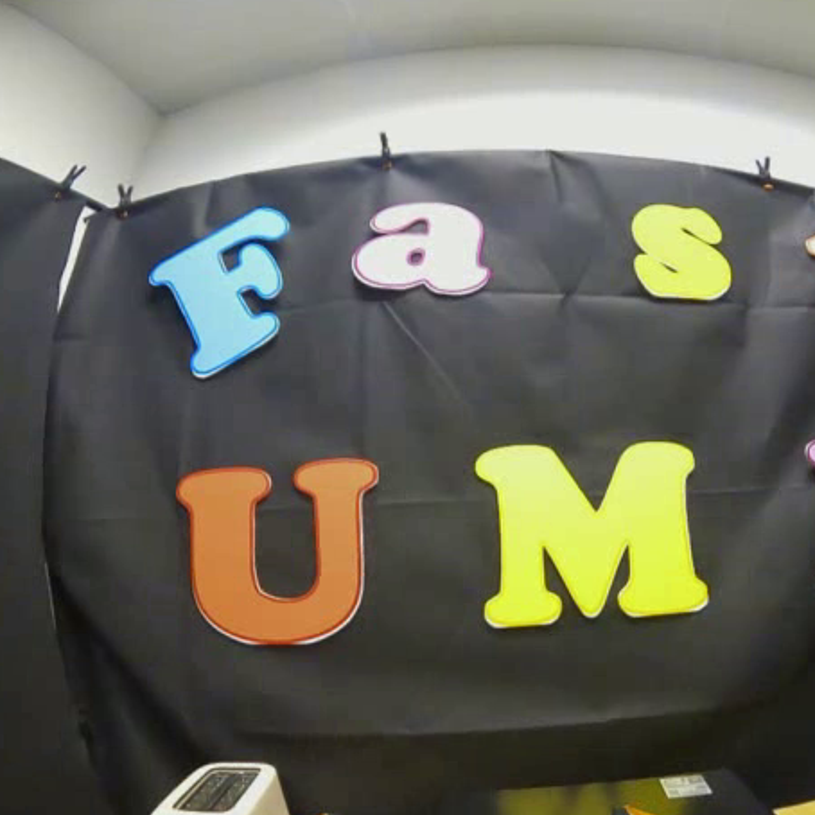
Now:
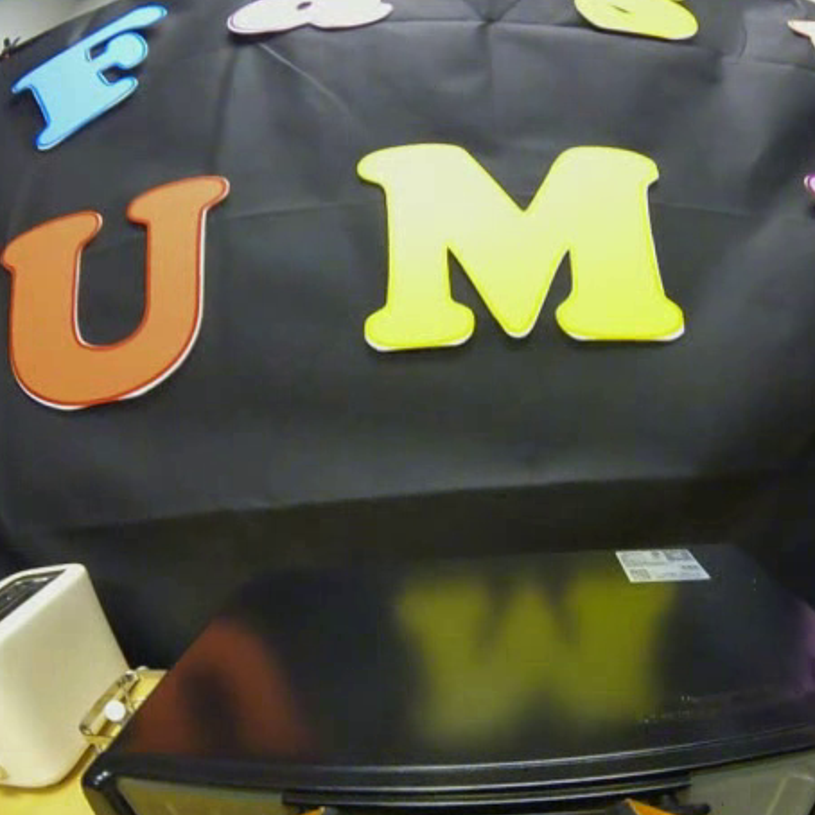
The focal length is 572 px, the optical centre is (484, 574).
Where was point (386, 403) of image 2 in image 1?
[499, 663]
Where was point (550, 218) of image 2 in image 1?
[615, 516]
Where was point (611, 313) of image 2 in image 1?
[657, 595]
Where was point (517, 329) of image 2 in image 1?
[591, 611]
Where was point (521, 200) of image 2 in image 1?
[594, 500]
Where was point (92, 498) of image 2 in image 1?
[269, 712]
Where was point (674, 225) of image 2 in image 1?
[704, 510]
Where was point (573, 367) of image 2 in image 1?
[629, 635]
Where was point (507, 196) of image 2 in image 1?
[584, 497]
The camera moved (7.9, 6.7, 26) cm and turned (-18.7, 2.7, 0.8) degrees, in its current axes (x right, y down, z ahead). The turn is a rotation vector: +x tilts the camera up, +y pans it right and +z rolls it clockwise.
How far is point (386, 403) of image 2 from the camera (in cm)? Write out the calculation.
In image 1: (499, 663)
Lens distortion: too large to triangulate
Depth by eye ≈ 51.2 cm
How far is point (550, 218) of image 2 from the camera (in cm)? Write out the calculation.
In image 1: (615, 516)
Lens distortion: too large to triangulate
Depth by eye ≈ 46.5 cm
